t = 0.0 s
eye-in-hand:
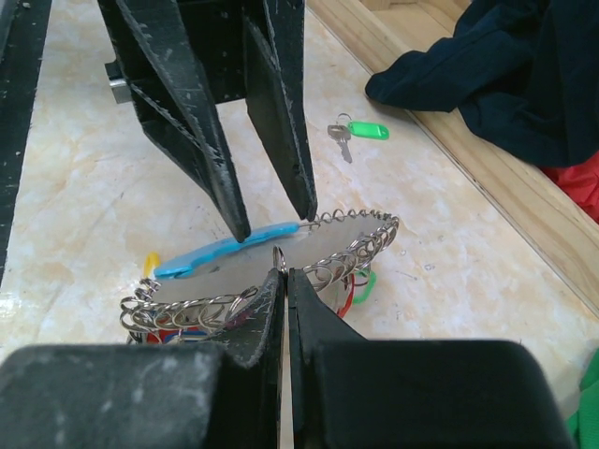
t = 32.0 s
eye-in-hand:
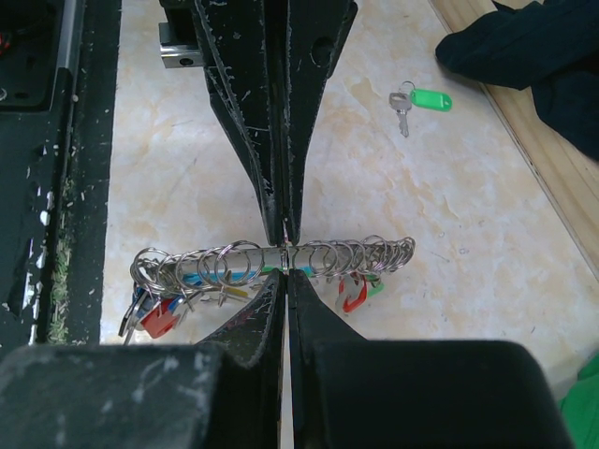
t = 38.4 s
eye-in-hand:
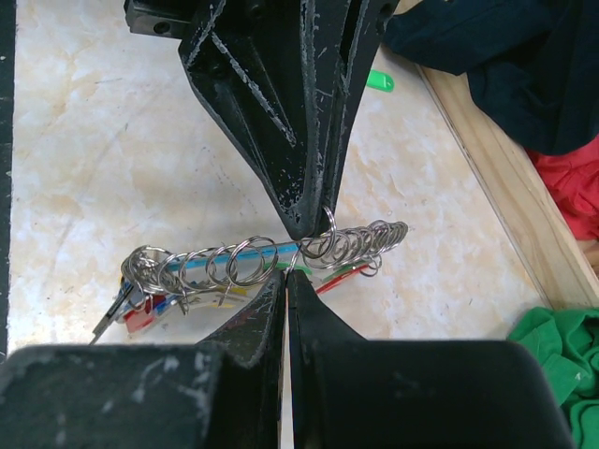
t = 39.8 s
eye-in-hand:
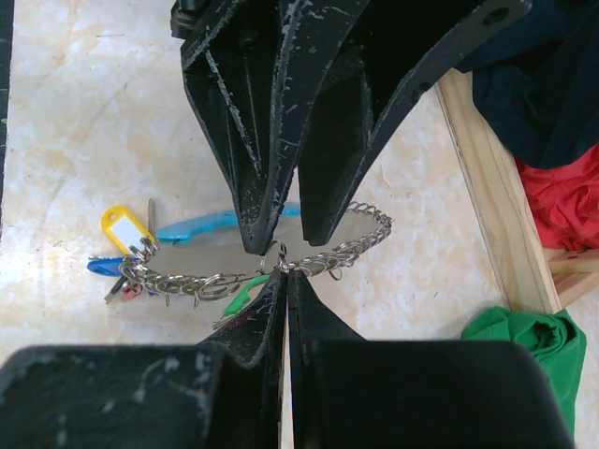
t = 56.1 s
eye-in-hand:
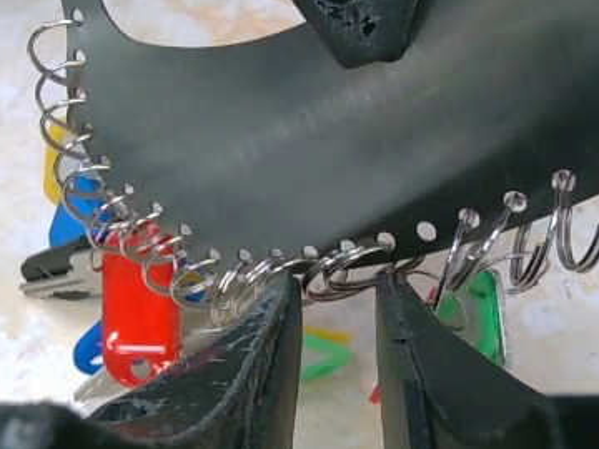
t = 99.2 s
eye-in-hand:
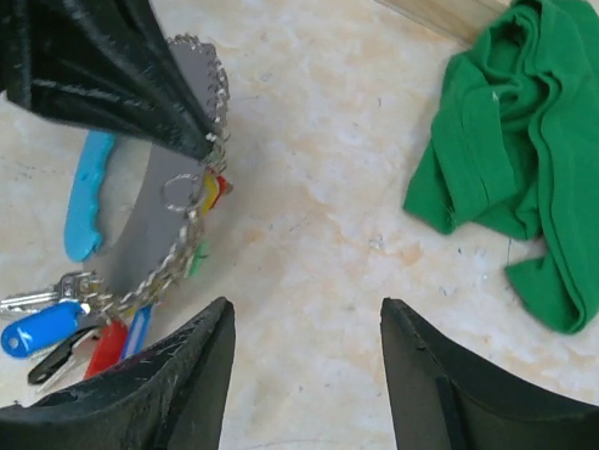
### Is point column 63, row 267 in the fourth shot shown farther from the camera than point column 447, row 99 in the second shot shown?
No.

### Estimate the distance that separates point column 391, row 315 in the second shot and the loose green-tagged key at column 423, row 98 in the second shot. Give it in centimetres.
Around 23.4 cm.

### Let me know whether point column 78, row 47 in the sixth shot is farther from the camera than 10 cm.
Yes.

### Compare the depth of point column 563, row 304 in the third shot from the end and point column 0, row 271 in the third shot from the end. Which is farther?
Point column 563, row 304 in the third shot from the end.

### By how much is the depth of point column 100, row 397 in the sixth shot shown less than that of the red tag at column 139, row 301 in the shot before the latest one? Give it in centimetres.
10.8 cm.

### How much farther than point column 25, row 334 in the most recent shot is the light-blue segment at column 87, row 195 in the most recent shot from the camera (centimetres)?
Around 8.5 cm.

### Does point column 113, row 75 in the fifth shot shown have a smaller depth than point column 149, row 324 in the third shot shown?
Yes.

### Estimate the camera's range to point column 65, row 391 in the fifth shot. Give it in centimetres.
Around 20.8 cm.

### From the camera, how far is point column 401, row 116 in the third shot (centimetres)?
Around 39.4 cm.

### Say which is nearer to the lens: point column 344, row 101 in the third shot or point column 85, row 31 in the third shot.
Point column 344, row 101 in the third shot.

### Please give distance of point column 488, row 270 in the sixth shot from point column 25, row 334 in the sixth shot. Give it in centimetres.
Around 28.9 cm.

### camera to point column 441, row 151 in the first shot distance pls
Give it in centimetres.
Around 41.3 cm.

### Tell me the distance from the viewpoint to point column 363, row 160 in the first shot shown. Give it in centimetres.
Around 37.3 cm.

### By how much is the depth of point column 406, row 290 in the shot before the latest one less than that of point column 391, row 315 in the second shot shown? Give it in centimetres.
18.0 cm.

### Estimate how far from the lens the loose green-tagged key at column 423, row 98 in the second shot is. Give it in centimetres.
Around 39.1 cm.

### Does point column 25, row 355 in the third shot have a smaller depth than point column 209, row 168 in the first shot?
Yes.

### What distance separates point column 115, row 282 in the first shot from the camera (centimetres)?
Around 24.5 cm.

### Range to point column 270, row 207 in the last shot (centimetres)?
Around 33.4 cm.

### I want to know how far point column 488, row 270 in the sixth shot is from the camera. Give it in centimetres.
Around 33.8 cm.

